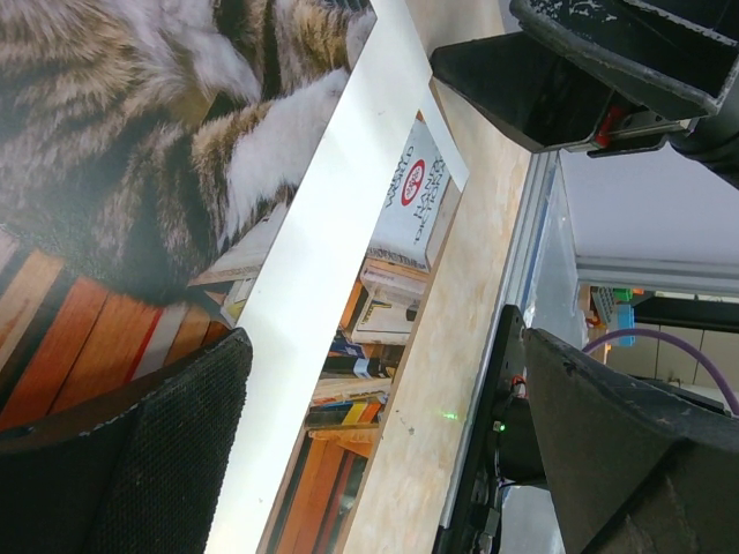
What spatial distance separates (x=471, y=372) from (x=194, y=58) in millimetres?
282

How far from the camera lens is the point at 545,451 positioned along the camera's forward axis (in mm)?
124

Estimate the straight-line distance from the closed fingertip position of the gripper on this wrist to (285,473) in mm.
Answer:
67

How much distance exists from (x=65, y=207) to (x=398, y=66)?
0.160 meters

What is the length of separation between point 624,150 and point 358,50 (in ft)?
0.441

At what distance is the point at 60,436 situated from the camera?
0.073m

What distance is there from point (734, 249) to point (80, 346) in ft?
2.253

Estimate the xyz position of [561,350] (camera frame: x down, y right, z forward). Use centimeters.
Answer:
(1.8, 4.7, 11.9)

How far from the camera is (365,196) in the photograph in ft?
0.680

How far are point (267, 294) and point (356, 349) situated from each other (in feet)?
0.207

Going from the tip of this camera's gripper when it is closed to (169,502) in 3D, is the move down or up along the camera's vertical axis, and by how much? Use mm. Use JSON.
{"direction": "down", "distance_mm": 25}

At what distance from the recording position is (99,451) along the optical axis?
0.075 metres

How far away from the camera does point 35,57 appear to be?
98mm

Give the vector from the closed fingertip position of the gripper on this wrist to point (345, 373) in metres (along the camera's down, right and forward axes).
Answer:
(0.020, -0.014, 0.058)

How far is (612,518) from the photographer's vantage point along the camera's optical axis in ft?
0.288

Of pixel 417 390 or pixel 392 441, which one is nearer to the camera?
pixel 392 441

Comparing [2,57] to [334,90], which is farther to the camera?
[334,90]

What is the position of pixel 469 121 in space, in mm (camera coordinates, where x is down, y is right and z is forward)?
(-96, 62, 305)

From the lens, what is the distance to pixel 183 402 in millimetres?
105

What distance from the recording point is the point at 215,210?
5.50 inches

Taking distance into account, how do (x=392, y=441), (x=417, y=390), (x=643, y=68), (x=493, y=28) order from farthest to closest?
(x=493, y=28), (x=417, y=390), (x=392, y=441), (x=643, y=68)

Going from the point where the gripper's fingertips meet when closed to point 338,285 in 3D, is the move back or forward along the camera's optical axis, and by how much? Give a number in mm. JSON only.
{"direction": "forward", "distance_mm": 47}

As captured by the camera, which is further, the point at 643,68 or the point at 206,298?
the point at 643,68

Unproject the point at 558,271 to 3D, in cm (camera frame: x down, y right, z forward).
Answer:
(-0.6, 22.0, 57.3)

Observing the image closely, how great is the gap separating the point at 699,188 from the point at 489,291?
314mm

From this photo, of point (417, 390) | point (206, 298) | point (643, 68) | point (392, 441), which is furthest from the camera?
point (417, 390)

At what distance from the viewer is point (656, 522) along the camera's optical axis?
0.073m
